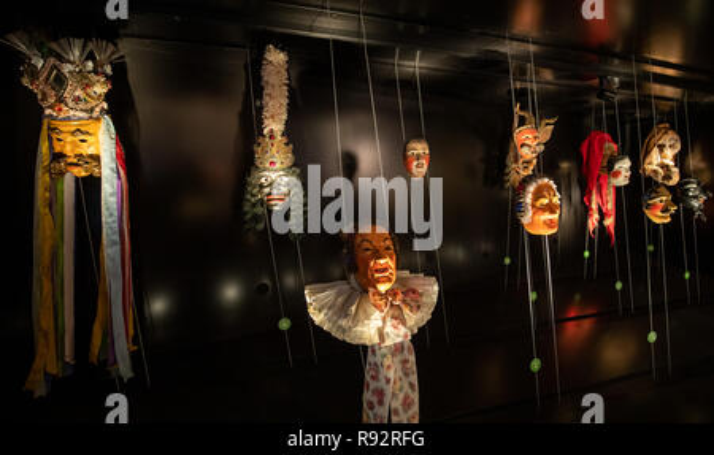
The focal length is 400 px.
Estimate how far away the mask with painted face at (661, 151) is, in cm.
216.2
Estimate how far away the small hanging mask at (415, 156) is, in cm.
180.0
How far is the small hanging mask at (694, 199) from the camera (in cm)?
210.7
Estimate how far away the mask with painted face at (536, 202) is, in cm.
163.4
